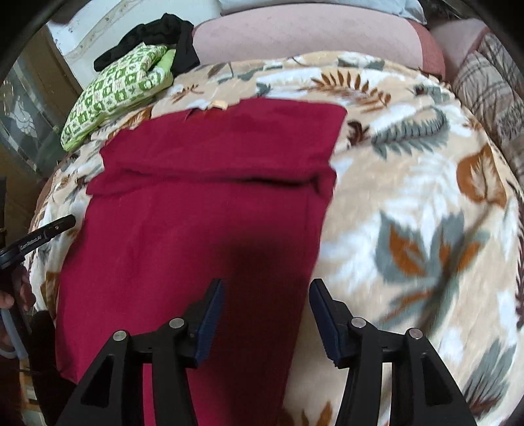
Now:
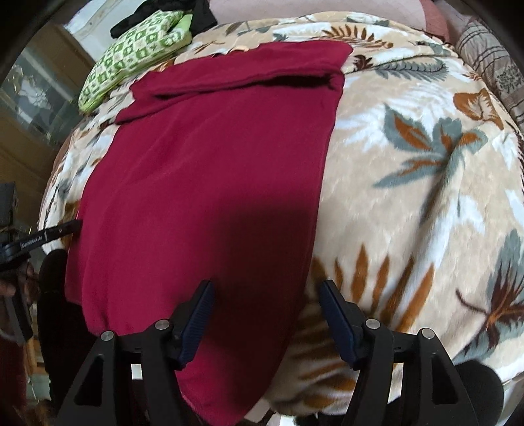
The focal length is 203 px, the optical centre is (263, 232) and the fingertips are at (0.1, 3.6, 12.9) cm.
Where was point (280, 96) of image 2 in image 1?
[258, 202]
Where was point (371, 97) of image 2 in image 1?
[365, 201]
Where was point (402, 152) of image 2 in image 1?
[391, 287]
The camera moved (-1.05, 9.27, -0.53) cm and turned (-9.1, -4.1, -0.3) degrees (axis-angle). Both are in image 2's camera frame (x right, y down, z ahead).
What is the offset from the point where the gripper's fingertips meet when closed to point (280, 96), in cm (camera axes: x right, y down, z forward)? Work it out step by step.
In image 1: (258, 202)
Lens distortion: too large to triangulate
Estimated depth ≈ 18.4 cm
Right of the camera ≈ 1.9 cm
Down from the camera ≈ -14.8 cm
Offset = (right, down, depth) − fingertips = (1.9, -14.8, 18.4) − (0.1, 3.6, 12.9) = (1.8, -18.4, 5.5) cm
Between the fingers? no
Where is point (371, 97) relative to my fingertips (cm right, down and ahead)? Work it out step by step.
In image 1: (365, 201)
Lens distortion: too large to triangulate
Estimated depth ≈ 16.1 cm
Right of the camera ≈ 11.8 cm
Down from the camera ≈ -14.8 cm
Offset = (right, down, depth) − fingertips = (11.8, -14.8, 16.1) − (0.1, 3.6, 12.9) = (11.7, -18.4, 3.2) cm
Between the fingers? no
